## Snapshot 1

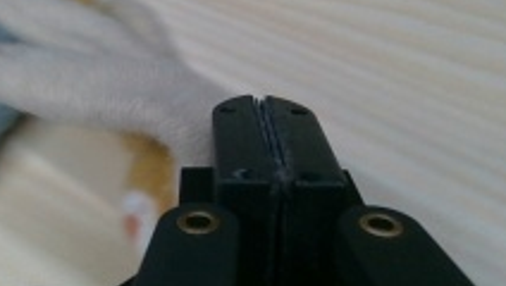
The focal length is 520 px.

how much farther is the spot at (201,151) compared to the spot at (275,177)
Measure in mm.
60mm
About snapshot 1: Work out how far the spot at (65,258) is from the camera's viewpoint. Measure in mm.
168mm
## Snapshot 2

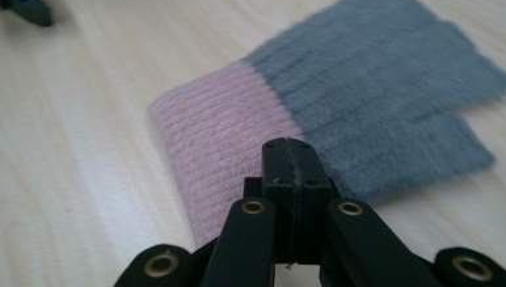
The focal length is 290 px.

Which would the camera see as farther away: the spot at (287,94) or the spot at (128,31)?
the spot at (128,31)
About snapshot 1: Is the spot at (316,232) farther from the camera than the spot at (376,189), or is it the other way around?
the spot at (376,189)
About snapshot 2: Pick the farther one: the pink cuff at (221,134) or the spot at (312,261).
the pink cuff at (221,134)
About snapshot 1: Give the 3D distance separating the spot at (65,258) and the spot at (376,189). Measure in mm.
104mm
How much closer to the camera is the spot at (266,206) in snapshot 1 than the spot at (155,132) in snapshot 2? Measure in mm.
56mm
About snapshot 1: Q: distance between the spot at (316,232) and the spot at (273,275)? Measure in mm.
11mm
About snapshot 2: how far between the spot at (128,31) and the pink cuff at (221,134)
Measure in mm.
107mm
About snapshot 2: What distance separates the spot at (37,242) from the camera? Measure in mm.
125mm
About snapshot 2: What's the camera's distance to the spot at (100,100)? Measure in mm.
153mm
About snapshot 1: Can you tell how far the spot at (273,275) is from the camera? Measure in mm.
89mm
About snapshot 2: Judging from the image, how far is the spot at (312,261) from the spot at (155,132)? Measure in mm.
98mm
